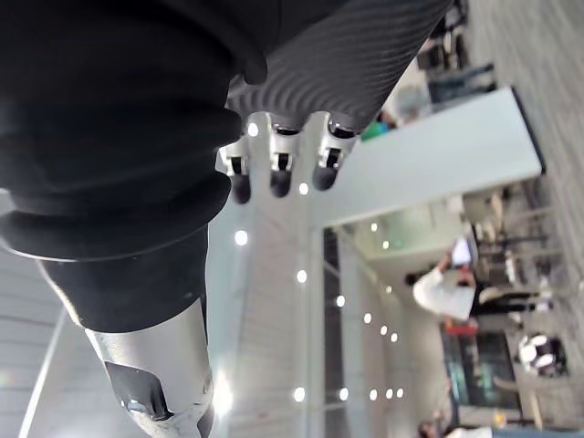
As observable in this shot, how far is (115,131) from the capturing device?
0.130 ft

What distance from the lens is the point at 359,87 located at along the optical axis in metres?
0.07

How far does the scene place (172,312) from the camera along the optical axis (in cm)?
6.5

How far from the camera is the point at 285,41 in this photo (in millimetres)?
59

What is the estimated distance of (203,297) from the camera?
75 mm

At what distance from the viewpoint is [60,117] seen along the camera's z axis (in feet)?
0.12

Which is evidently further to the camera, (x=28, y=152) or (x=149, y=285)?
(x=149, y=285)

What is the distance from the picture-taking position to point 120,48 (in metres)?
0.04

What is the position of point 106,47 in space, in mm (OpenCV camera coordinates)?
(-23, -24, 35)

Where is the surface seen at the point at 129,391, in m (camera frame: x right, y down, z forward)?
(-0.039, 0.041, 0.069)

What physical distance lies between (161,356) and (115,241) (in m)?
0.04

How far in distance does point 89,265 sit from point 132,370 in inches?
1.22

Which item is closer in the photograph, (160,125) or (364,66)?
(160,125)

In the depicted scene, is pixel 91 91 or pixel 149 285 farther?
pixel 149 285

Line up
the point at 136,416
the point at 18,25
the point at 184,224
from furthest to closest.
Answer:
the point at 136,416 > the point at 184,224 > the point at 18,25

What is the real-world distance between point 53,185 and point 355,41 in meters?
0.06

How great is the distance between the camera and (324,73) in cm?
6.9

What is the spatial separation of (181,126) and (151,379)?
0.204 ft

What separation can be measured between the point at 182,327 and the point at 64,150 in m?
0.05

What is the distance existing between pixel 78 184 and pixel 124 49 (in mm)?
20

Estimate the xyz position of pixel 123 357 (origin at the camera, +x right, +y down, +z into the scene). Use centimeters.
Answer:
(-3.8, 3.0, 6.6)

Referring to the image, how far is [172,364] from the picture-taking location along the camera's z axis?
2.80 inches

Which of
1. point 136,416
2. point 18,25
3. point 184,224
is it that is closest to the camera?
point 18,25
